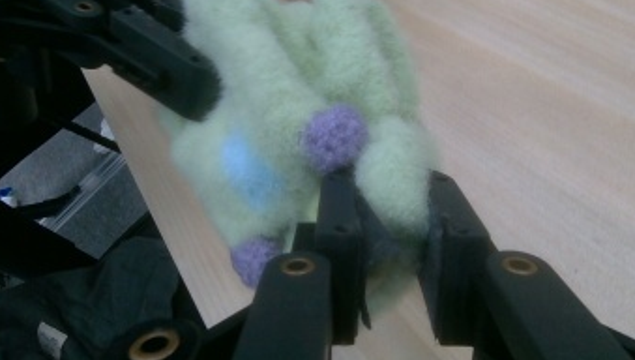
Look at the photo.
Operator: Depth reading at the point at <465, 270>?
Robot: I'd estimate 3 inches.
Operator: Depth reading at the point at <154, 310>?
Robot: I'd estimate 12 inches.
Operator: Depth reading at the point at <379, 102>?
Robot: I'd estimate 4 inches.
